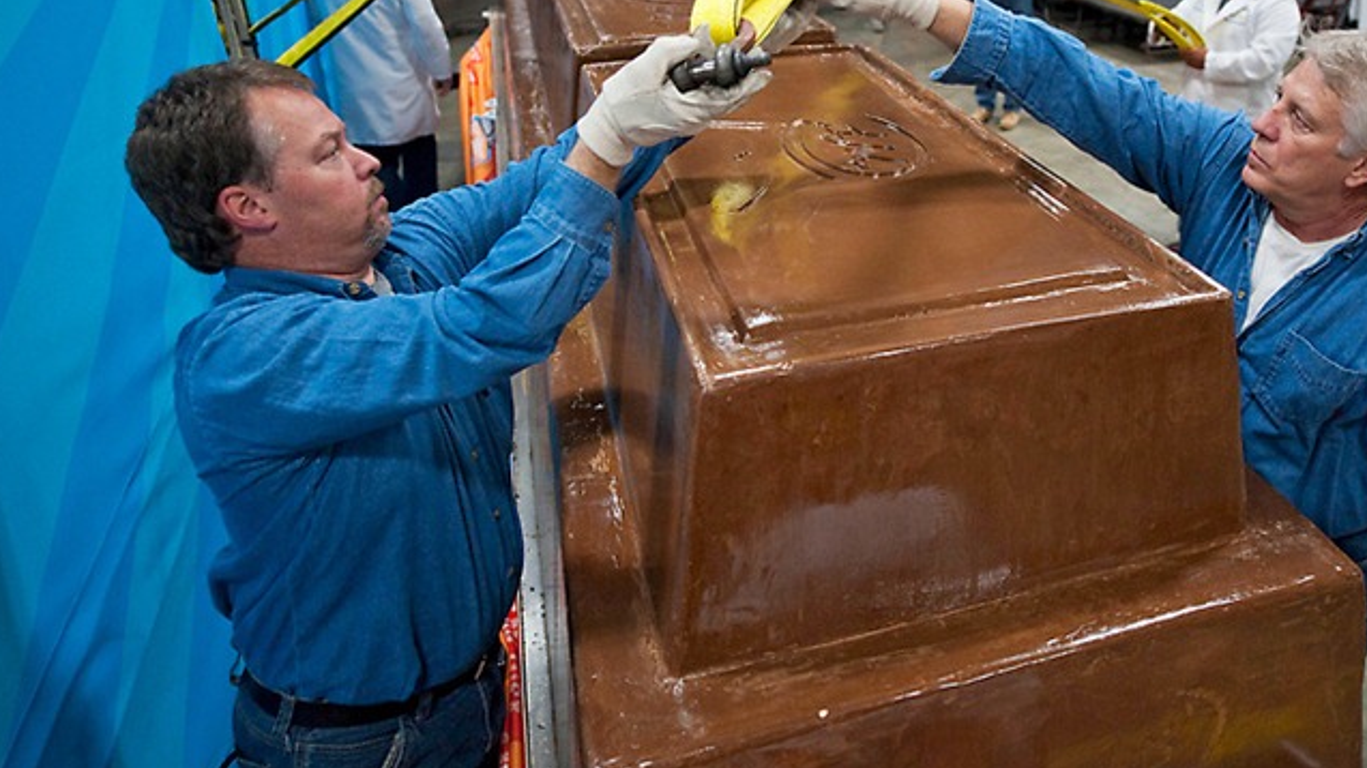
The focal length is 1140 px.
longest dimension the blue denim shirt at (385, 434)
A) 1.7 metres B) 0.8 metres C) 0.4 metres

B

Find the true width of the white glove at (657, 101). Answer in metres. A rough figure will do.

0.1 metres

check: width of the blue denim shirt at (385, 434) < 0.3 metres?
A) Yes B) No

B

